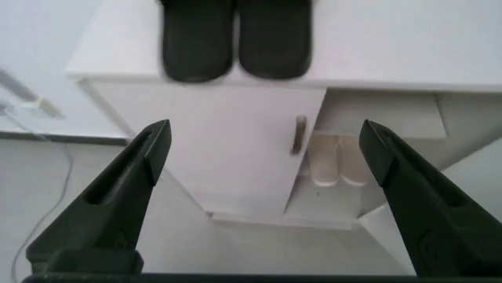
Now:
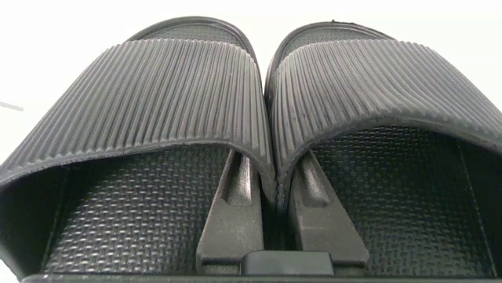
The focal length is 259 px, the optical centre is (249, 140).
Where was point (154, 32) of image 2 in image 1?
out of view
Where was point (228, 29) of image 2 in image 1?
out of view
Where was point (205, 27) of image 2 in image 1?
out of view
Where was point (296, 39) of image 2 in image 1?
out of view
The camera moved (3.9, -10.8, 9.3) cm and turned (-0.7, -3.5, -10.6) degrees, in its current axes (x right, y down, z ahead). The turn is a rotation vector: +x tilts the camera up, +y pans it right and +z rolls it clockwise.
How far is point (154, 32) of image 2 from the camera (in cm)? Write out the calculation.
Same point in image 1: out of view, so can't triangulate
Estimated depth ≈ 14.3 cm
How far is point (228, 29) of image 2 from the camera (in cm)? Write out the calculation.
Same point in image 1: out of view, so can't triangulate
Estimated depth ≈ 14.6 cm
